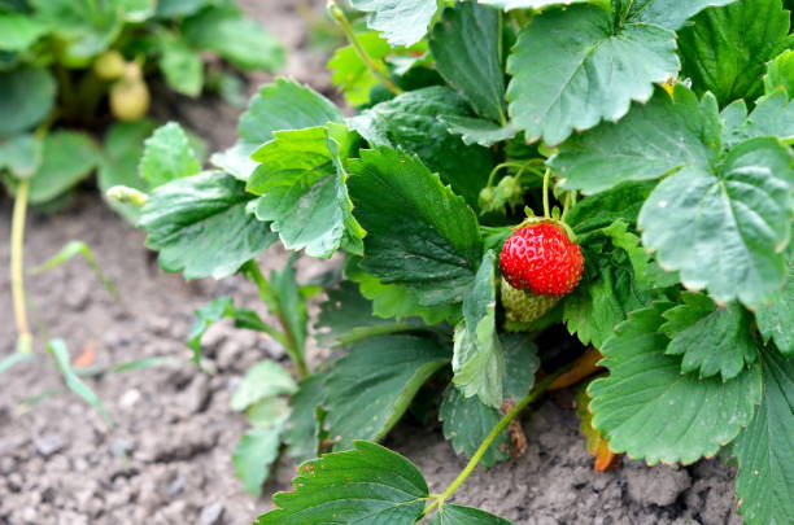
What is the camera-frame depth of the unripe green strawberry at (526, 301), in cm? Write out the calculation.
Edge pixels: (500, 280), (559, 300)
Actual size across the view ≈ 2.3 cm
Size in the image = √((559 − 500)² + (300 − 280)²) = 62 px
Focal length ≈ 2260 px
Distance from the camera = focal length × actual size / size in the image = 2260 × 2.3 / 62 = 83.8 cm
